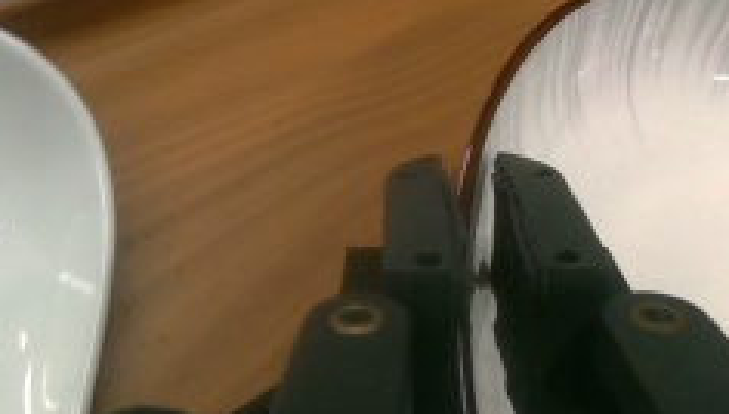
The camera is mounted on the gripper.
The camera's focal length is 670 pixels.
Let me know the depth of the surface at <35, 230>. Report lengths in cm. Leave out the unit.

9.7

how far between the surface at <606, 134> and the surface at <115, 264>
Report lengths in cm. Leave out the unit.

9.4

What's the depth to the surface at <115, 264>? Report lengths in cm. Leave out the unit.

11.0

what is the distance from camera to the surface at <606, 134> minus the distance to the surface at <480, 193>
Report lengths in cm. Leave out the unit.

3.7

